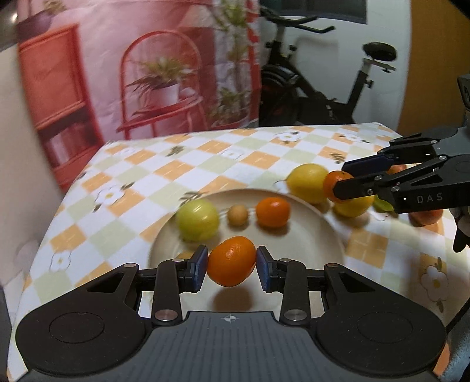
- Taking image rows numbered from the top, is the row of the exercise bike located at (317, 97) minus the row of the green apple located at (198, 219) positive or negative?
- Negative
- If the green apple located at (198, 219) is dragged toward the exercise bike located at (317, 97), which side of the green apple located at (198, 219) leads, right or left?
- Right
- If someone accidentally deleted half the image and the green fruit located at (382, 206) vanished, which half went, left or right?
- Right
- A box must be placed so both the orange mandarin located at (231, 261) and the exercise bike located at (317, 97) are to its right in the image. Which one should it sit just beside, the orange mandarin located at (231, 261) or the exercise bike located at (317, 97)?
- The orange mandarin
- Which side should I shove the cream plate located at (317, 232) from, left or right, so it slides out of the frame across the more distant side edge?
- Right
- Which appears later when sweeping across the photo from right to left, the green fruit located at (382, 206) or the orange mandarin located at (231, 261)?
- The orange mandarin
